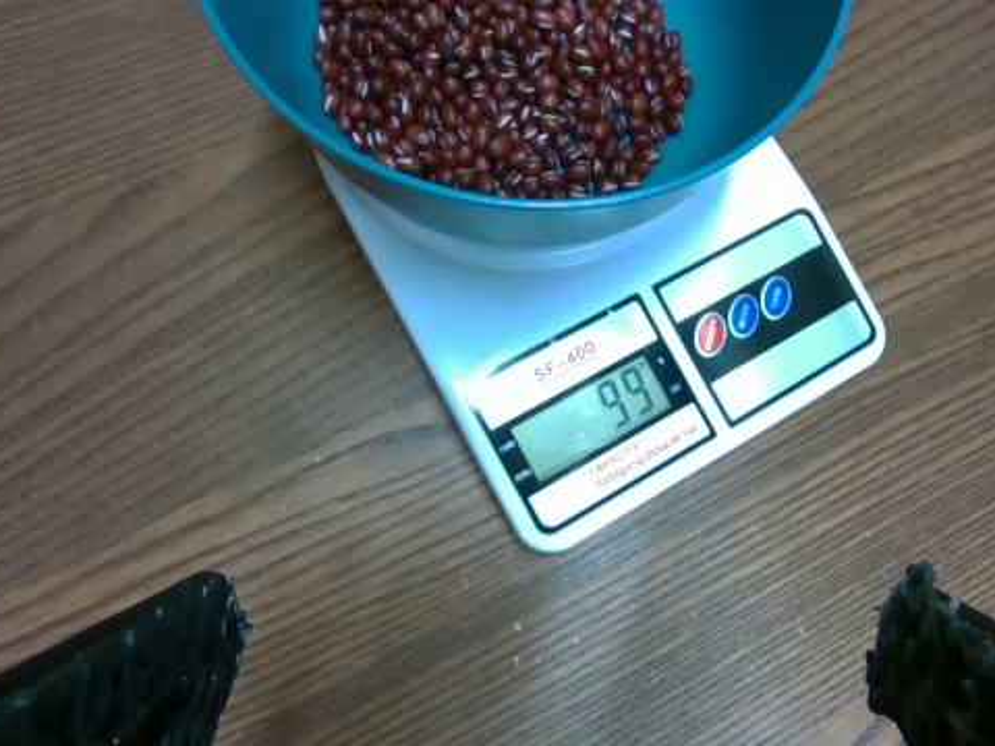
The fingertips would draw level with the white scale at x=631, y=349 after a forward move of 14 cm.
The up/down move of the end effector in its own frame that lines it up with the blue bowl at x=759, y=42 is 7 cm up.
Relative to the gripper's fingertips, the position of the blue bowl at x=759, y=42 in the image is higher.
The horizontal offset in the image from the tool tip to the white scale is 2 cm to the right.
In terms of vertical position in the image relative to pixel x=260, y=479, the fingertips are further down.
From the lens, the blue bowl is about 21 cm away.
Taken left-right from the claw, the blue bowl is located 6 cm to the right.
